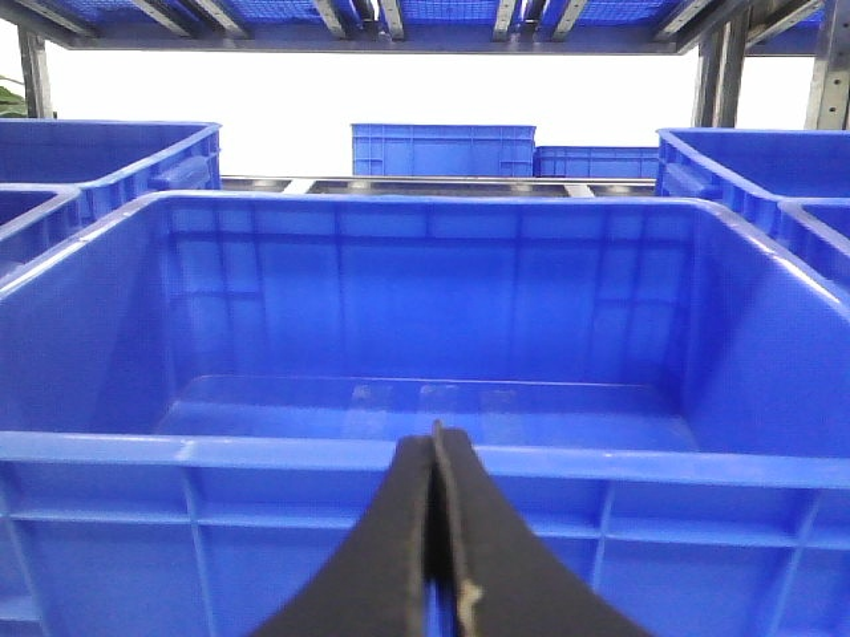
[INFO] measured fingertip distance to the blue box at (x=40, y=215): 43 cm
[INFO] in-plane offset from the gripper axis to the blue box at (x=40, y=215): left by 26 cm, then down by 3 cm
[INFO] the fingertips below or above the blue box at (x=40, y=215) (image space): below
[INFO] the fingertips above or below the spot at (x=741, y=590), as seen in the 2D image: above
